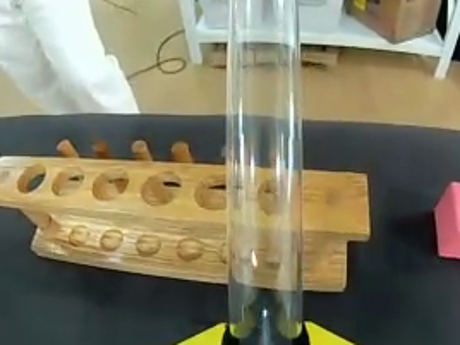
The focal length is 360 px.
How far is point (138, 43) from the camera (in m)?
1.761
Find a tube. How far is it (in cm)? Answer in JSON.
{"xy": [261, 57], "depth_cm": 9.9}
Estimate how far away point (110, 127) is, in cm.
32.0
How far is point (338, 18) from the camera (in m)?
1.342
